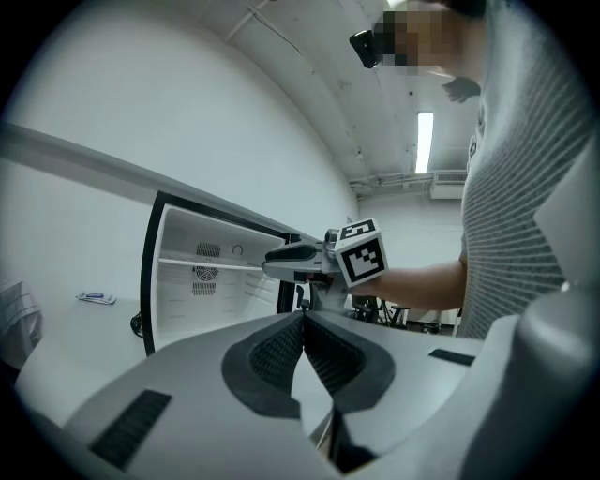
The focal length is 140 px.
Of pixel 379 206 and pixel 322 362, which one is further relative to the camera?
pixel 379 206

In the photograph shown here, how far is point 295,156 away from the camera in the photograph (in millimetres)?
1617

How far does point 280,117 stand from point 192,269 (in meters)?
1.856

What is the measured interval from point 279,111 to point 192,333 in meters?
2.162

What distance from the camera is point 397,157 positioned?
2.379 m

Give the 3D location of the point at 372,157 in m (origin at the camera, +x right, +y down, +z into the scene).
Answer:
(1.546, -1.723, 2.561)

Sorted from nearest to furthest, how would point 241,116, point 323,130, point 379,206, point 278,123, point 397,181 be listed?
point 241,116
point 278,123
point 323,130
point 397,181
point 379,206

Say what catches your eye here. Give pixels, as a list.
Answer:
- shelf (202, 263)

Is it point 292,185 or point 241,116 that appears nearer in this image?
point 241,116

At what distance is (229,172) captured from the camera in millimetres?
982

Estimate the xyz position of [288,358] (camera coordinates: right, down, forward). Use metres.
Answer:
(-0.008, 0.082, 0.079)

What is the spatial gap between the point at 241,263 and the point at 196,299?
0.232 m

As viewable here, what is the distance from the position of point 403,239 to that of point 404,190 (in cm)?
139.8

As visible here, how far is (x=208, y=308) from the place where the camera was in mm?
460

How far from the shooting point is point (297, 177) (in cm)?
165.3

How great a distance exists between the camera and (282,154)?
1.435 m

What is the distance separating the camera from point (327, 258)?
21.2 cm

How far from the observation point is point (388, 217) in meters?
3.410
